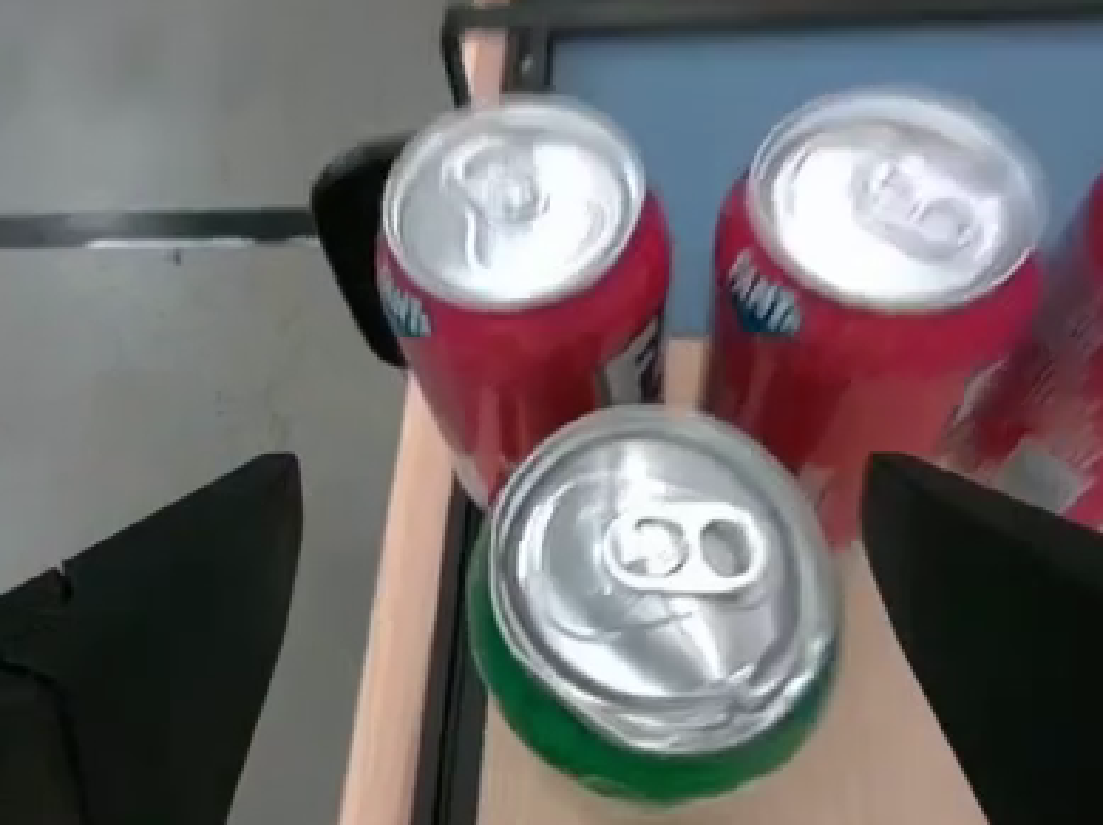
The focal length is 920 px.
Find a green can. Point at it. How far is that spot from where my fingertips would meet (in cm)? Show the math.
Where the fingertips would meet: at (581, 494), depth ≈ 11.0 cm
Green can: at (653, 599), depth ≈ 13.8 cm
Forward = object depth - fingertip depth = 13.8 - 11.0 = 2.8 cm
Right of the fingertips ≈ 1.4 cm
Down from the fingertips ≈ 2.1 cm
Total distance = √(forward² + right² + down²) = √(2.8² + 1.4² + 2.1²) = 3.8 cm
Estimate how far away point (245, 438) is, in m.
1.31
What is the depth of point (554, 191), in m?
0.19
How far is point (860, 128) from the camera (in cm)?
18.6
